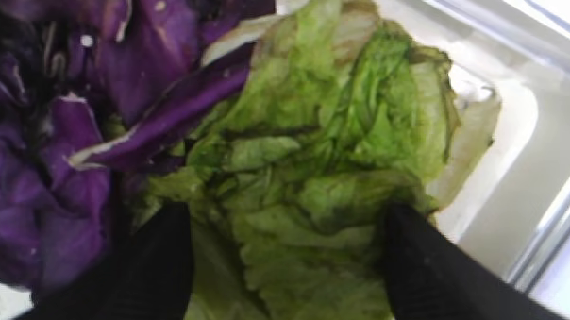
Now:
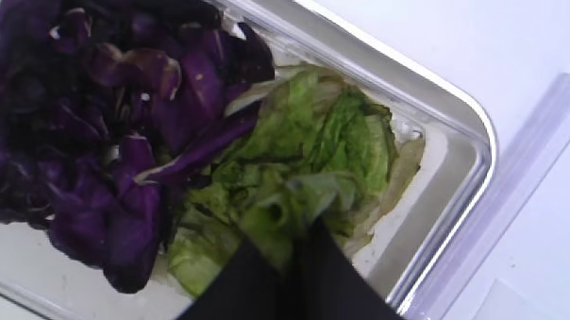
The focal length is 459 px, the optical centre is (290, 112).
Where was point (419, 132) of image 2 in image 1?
[491, 89]
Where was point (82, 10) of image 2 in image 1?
out of view
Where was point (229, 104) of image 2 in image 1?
[208, 48]
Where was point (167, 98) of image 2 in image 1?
[113, 39]
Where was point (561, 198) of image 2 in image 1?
out of view
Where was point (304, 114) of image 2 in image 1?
[320, 61]
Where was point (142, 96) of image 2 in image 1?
[83, 40]
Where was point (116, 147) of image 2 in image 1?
[45, 115]
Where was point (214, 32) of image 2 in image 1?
out of view
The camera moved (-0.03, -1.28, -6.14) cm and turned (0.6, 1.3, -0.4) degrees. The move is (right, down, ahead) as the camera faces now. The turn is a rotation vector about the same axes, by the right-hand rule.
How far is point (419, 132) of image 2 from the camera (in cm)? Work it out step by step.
Same point in image 1: (491, 89)
Lens distortion: small
Without the rotation = (491, 89) rotated by (-0.6, -1.3, 0.4) degrees = (479, 95)
Parallax in x = 479 - 419 = 60 px
Pixels from centre = 479 - 290 = 189 px
Depth = (focal length * move right - pixels from centre * move ahead) / parallax = (459 * (-0.03) - 189 * (-6.14)) / 60 = (-13.77 - (-1160.46)) / 60 = 1146.69 / 60 = 19.1 cm
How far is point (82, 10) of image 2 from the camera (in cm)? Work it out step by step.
Same point in image 1: out of view, so can't triangulate
Depth by eye ≈ 18.0 cm
